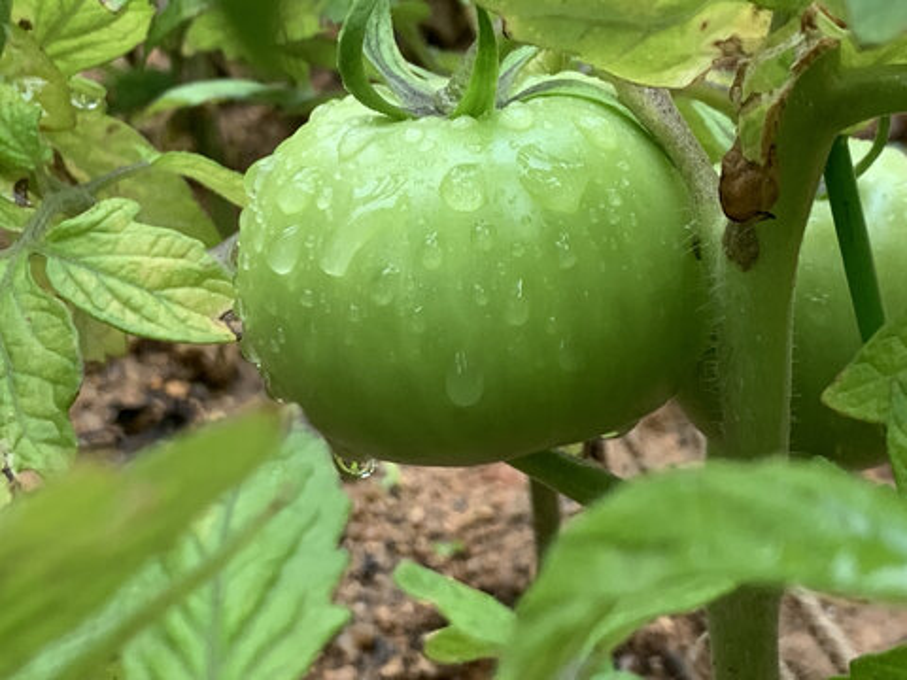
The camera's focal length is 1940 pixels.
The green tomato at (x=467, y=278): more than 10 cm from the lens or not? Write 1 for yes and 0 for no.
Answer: 1
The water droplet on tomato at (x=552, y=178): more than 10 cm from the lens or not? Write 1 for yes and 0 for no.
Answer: 1
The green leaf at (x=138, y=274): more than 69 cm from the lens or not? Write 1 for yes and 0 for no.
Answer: 0
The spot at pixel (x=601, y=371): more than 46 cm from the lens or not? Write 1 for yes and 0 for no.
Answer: 0
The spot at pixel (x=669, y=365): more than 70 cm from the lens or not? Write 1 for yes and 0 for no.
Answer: 0
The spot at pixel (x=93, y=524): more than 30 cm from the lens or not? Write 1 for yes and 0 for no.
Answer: 0
